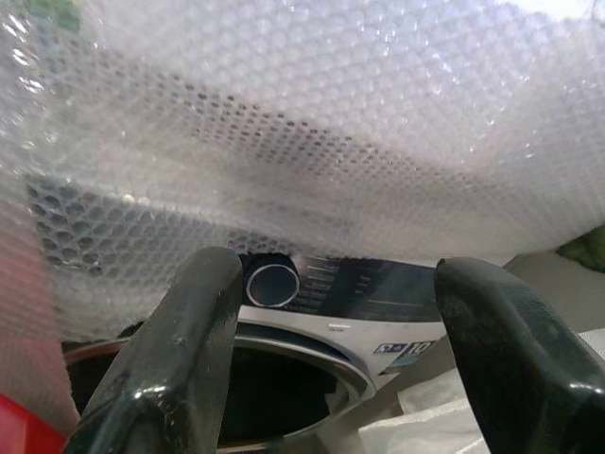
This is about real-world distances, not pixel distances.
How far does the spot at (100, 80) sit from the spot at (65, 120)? 0.03 m
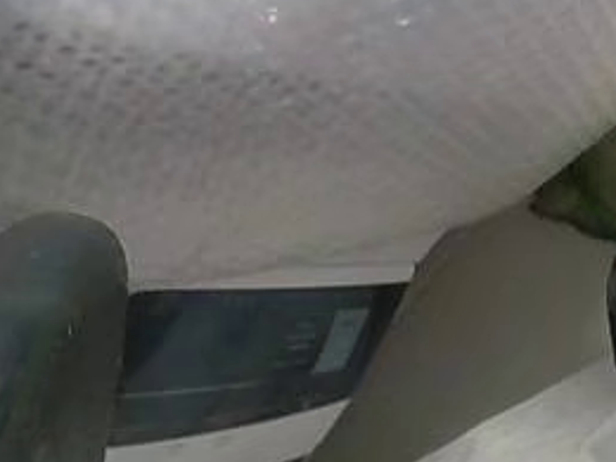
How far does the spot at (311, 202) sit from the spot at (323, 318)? 0.15 m
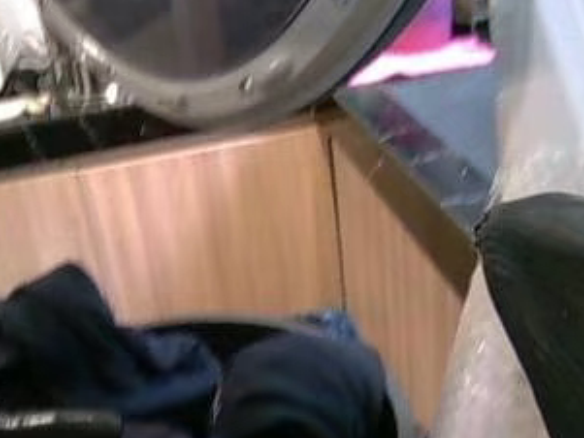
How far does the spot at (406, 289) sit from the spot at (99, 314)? 0.63 m
